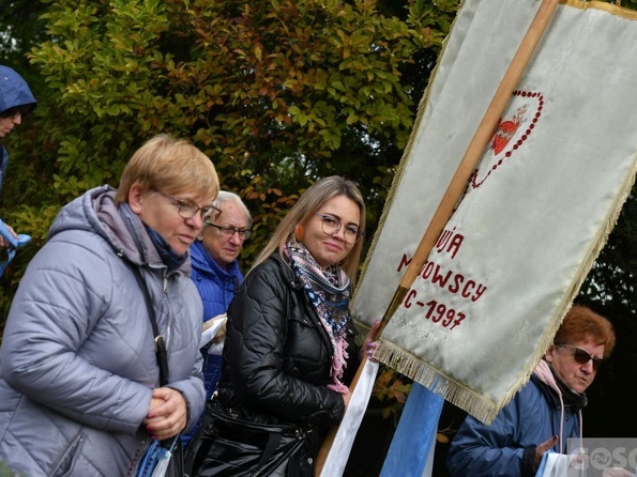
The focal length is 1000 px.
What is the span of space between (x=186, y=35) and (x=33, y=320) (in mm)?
3370

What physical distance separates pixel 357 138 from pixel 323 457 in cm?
267

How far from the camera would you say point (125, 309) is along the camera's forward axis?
2918 millimetres

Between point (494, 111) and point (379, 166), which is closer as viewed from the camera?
point (494, 111)

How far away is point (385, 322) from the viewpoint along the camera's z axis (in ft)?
12.3

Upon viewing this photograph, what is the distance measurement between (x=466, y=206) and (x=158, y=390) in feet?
4.10

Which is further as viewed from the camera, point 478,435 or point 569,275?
point 478,435

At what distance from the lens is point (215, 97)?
18.3 ft

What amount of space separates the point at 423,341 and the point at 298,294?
556mm

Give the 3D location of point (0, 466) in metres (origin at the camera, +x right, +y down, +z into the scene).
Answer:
(-0.58, 0.42, 1.85)

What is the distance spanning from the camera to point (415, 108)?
6.02 m

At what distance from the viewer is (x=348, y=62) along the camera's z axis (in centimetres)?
534

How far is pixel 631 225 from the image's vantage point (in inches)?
224

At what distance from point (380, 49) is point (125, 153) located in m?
1.65

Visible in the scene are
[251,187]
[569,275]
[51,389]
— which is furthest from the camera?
[251,187]

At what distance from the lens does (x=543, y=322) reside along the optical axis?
10.7ft

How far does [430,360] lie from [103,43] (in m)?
3.25

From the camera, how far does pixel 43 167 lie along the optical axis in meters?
6.57

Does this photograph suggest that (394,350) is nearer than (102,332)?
No

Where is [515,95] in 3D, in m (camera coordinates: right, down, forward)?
(0.70, -0.51, 3.56)

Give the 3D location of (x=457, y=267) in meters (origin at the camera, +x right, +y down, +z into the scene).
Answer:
(0.48, 0.10, 3.45)

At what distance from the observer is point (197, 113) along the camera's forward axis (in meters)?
5.71

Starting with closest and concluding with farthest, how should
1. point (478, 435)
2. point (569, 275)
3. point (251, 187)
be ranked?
1. point (569, 275)
2. point (478, 435)
3. point (251, 187)
